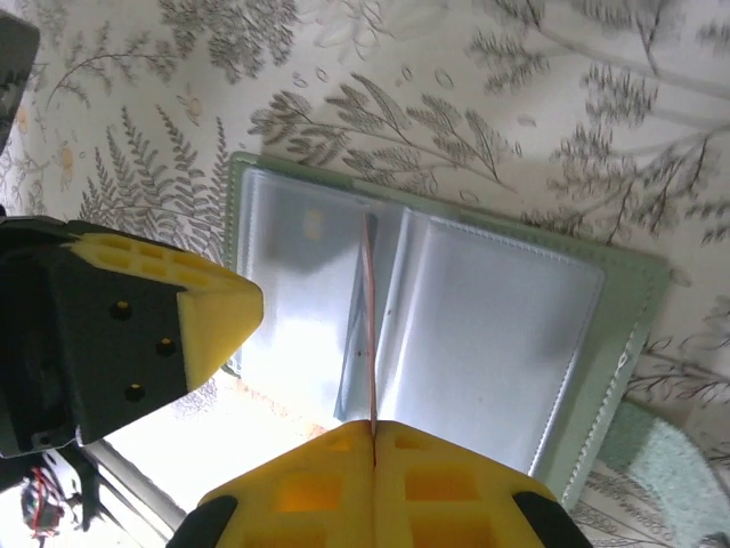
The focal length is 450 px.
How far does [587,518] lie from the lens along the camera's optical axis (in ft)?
0.463

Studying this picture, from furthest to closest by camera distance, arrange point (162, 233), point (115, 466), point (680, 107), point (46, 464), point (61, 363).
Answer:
point (46, 464), point (115, 466), point (162, 233), point (61, 363), point (680, 107)

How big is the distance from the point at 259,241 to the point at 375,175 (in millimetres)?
55

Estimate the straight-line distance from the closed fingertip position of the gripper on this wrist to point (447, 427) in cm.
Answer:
6.7

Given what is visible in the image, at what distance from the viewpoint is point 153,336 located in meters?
0.133

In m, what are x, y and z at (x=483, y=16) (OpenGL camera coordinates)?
(0.033, 0.074, -0.127)

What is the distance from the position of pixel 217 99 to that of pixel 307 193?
70 millimetres

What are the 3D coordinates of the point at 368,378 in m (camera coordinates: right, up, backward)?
(0.000, -0.037, -0.157)

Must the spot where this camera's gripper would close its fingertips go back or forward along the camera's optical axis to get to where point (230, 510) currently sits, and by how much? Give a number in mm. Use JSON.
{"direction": "back", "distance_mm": 34}

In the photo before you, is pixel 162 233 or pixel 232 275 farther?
pixel 162 233

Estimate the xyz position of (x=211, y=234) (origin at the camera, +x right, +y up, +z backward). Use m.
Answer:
(-0.074, 0.018, -0.210)

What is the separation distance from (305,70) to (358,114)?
0.095ft

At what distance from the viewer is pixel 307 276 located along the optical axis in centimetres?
17.0

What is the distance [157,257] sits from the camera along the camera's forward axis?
158 mm

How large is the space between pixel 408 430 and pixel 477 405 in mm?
69

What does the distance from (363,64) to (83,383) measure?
13.2 cm

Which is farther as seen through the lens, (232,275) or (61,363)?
(232,275)

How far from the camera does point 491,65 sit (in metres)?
0.129

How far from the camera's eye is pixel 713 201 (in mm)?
108

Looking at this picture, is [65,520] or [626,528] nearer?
[626,528]

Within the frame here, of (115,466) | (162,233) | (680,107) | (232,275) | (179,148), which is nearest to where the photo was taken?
(680,107)

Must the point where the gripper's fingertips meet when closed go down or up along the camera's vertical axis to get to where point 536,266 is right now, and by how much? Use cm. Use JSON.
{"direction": "up", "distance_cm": 3.8}

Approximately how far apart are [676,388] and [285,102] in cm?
16.0

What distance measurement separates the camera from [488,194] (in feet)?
0.450

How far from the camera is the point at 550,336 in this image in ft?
0.418

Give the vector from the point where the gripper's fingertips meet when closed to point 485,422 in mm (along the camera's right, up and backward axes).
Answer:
(37, -13, -51)

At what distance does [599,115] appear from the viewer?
11.7 cm
